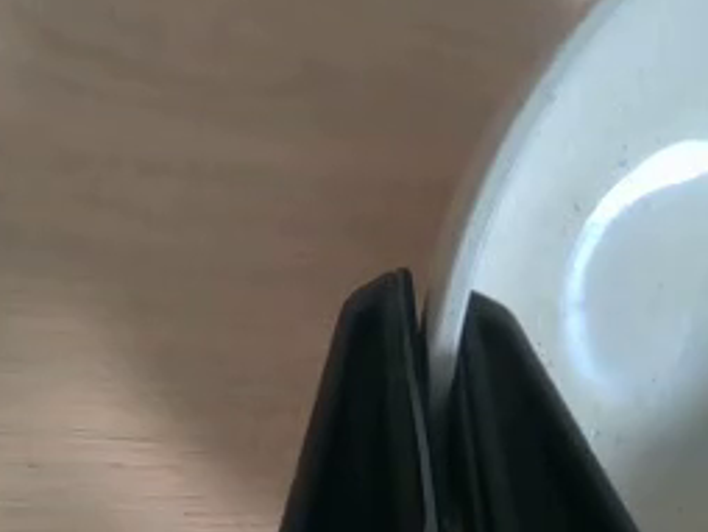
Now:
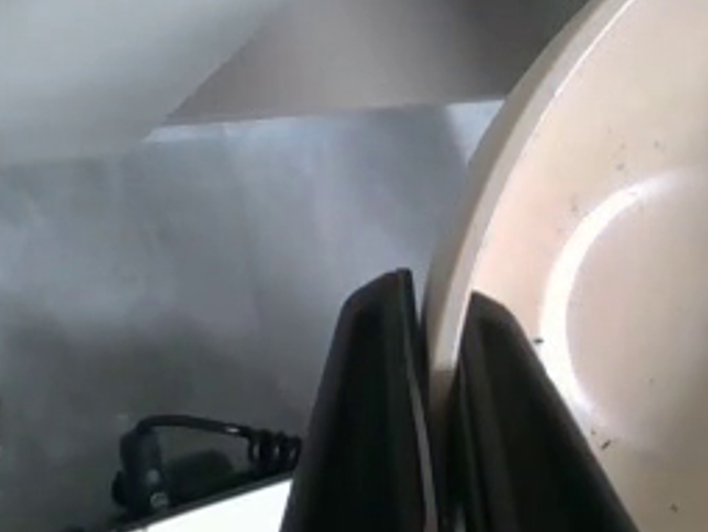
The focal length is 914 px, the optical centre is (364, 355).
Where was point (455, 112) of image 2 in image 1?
hidden
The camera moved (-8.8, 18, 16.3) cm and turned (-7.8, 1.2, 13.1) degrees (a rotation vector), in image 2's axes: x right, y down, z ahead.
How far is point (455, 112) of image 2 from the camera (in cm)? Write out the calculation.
In image 1: hidden, so can't triangulate
Depth by eye ~ 89.8 cm
